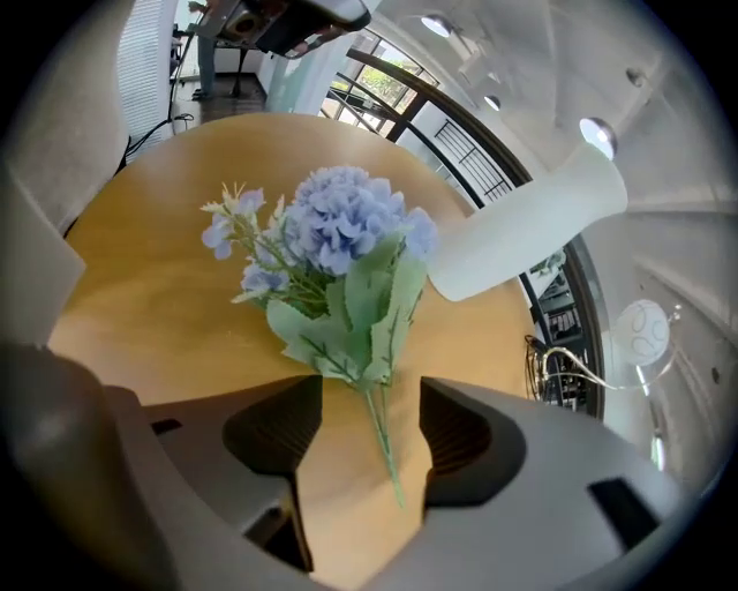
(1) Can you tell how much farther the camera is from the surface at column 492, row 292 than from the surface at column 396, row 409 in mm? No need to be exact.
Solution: I'd say 164 millimeters.
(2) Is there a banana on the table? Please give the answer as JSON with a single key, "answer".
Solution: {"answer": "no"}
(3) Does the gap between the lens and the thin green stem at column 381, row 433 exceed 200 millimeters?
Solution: No.
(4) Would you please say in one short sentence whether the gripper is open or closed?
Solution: The gripper is open.
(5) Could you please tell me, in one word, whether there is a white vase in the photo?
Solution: Yes
